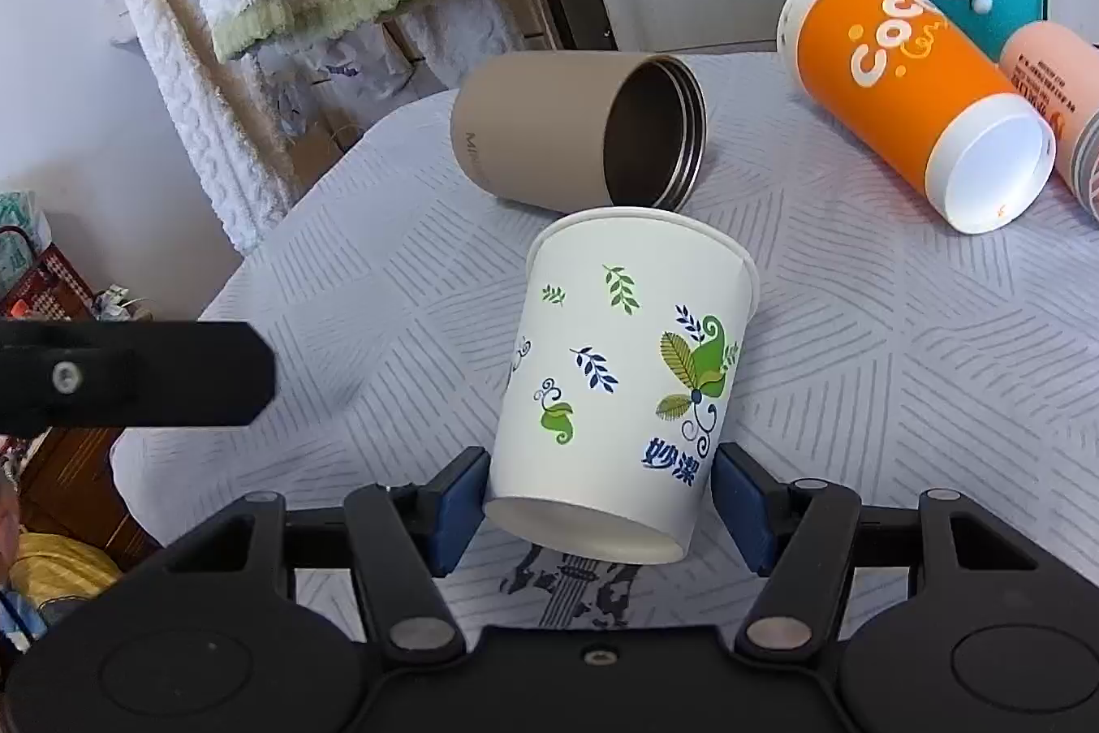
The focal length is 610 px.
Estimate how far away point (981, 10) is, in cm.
51.7
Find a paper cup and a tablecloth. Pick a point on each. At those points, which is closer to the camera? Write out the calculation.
Paper cup: at (624, 382), depth ~ 12.2 cm
Tablecloth: at (997, 374), depth ~ 16.2 cm
Comparison: 12.2 < 16.2
Closer to the camera: paper cup
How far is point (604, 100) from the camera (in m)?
0.211
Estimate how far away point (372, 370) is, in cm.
24.5
